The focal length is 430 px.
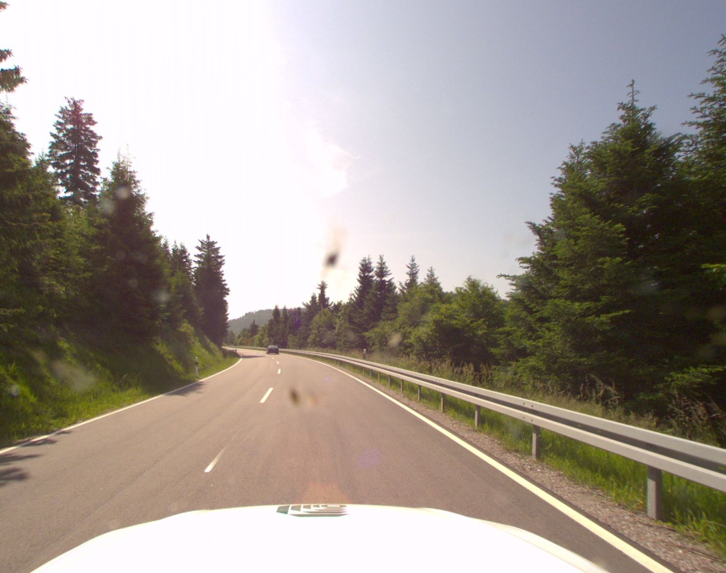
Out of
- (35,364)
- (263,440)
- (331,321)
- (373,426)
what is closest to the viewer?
(263,440)

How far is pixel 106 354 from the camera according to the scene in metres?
17.0

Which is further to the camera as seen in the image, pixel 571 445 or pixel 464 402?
pixel 464 402

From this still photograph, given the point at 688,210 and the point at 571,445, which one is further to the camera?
the point at 688,210

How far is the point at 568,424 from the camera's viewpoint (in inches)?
206

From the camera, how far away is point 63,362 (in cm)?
1324

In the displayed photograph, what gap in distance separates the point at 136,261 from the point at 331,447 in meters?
18.8

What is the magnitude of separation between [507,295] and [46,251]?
16.8 metres

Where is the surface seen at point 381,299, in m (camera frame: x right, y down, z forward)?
(1.77, 1.71, 50.86)

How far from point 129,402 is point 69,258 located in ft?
34.0

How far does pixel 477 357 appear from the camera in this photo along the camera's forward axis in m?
28.8

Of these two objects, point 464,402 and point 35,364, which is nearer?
point 464,402

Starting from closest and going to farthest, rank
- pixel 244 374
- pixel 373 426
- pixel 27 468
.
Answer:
1. pixel 27 468
2. pixel 373 426
3. pixel 244 374

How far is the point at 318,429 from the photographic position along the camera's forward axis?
744 centimetres

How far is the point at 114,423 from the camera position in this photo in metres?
8.17

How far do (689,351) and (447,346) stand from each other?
18.8 meters

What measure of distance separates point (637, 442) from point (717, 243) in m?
10.0

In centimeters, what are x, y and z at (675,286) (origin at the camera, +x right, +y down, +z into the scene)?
(810, 11, 1269)

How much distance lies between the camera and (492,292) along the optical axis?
3072 centimetres

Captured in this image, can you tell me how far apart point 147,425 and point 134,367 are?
11366 mm

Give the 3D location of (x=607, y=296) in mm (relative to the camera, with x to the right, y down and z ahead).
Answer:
(6847, 387, 13434)

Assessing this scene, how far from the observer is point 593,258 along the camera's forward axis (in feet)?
41.0

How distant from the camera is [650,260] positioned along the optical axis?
13.0 m
